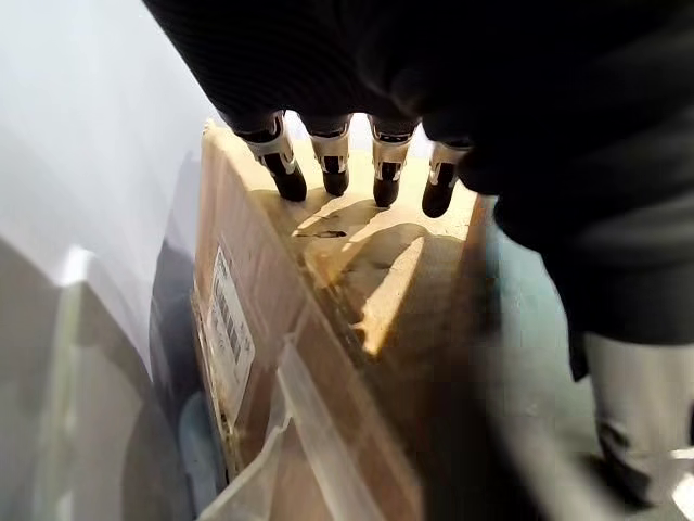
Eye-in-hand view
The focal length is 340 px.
Operator: Give the 3D distance separating point (519, 279) and point (251, 187). I need it in inches. Leave out the unit.
Robot: 4.9
Operator: Find which of point (409, 333) and point (409, 224) lies farther from the camera.
Robot: point (409, 224)
Operator: Point (333, 343) vs point (251, 187), which is nearer the lens?
Robot: point (333, 343)
Operator: Distance between point (409, 333) and point (333, 343) please
I need it in inches. Leave out the unit.
Robot: 1.0
Operator: Based on this photo, what's the distance between point (420, 115) and point (409, 224) in inches? Leave out the unit.
Robot: 4.0
